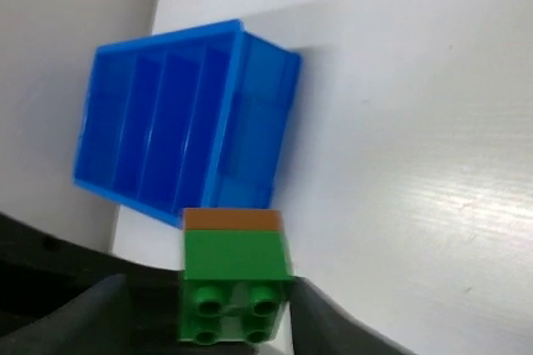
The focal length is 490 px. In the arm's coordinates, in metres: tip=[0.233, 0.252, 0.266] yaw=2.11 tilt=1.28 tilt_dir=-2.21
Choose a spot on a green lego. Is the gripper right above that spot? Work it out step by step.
Green lego: pixel (235, 273)
Spot straight below the gripper: (206, 288)
Error right in the image ≈ 0.013 m
Error up in the image ≈ 0.003 m
Image right, in the arm's axes = (cos(yaw), sin(yaw)) = (cos(2.11), sin(2.11)) = (-0.513, 0.858)
Image up, in the arm's axes = (-sin(yaw), cos(yaw)) = (-0.858, -0.513)
Move = error right × image right + error up × image up = 0.013 × (-0.513, 0.858) + 0.003 × (-0.858, -0.513) = (-0.009, 0.010) m
New position = tip + move = (0.233, 0.252) + (-0.009, 0.010) = (0.224, 0.262) m
Length of the move = √((-0.009)² + 0.010²) = 0.013 m
Lined up (within 0.02 m)? 0.013 < 0.02, so yes
